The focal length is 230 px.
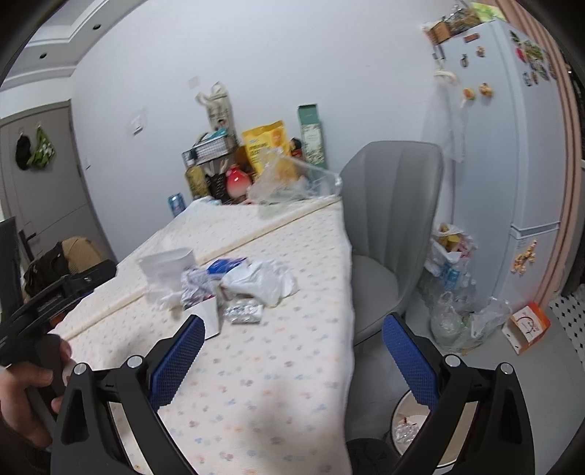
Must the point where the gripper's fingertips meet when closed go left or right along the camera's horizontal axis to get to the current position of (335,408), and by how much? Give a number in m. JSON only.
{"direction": "right", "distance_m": 0.038}

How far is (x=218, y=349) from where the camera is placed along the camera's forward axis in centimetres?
25.0

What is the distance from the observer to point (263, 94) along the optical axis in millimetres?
904

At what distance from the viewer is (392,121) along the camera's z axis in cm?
88.7

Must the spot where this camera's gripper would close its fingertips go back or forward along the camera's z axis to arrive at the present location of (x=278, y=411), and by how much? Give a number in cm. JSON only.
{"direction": "forward", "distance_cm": 4.1}

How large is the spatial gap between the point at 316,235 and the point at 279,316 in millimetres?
231

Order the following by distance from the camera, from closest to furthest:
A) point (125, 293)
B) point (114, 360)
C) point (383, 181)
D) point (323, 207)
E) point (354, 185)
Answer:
point (114, 360)
point (125, 293)
point (323, 207)
point (383, 181)
point (354, 185)

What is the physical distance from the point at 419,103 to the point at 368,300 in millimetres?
988

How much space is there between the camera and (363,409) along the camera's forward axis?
0.70m

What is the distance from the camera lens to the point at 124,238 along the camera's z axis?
1453 millimetres

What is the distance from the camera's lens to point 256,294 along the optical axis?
0.941 ft

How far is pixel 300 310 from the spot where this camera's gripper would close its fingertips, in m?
0.17

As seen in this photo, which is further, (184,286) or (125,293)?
(125,293)

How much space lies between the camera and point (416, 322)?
3.306 ft

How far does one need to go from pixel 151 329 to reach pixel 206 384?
16.6 centimetres

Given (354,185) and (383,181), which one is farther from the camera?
(354,185)

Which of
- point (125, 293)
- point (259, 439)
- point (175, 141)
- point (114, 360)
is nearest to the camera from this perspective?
point (259, 439)

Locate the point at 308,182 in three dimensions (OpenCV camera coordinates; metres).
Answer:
(0.047, -0.206, 0.660)

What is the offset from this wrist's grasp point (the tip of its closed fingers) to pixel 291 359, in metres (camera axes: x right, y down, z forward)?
(-0.002, 0.081, 0.093)

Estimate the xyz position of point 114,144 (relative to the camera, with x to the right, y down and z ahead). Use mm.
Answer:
(-1258, -752, 1078)

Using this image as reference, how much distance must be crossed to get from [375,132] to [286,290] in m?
0.97

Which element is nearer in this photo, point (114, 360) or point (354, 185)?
point (114, 360)

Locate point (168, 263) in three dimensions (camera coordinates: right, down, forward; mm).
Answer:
(-180, 19, 290)

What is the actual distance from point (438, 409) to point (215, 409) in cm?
21.4

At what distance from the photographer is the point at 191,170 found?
0.89m

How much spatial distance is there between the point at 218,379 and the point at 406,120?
1212 millimetres

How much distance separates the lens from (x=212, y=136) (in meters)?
0.93
